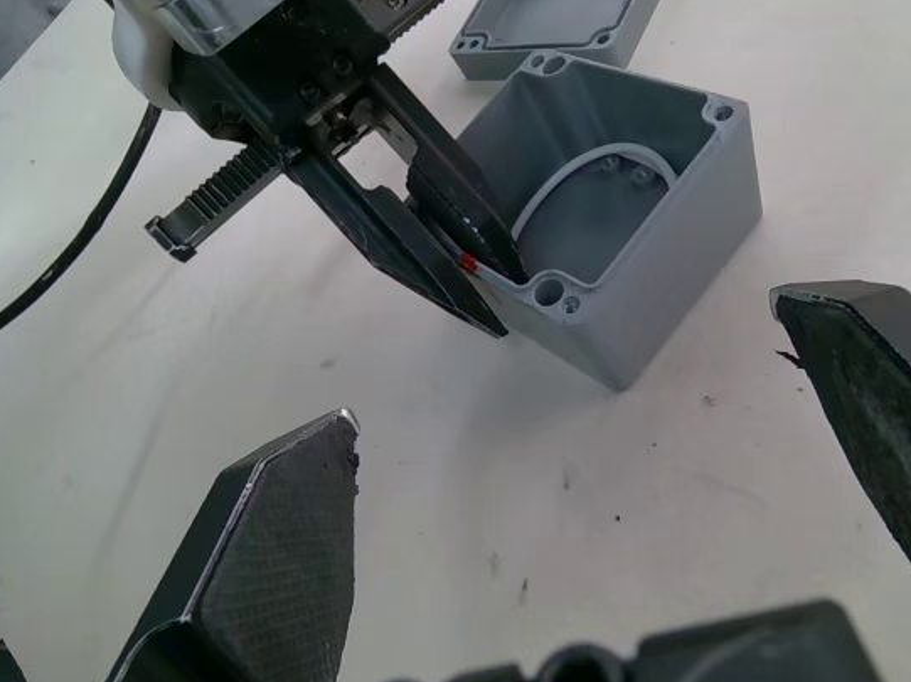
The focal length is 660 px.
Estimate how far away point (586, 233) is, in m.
0.21
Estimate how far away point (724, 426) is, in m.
0.17
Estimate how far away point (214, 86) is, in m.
0.16
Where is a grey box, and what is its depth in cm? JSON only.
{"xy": [655, 248], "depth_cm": 16.4}
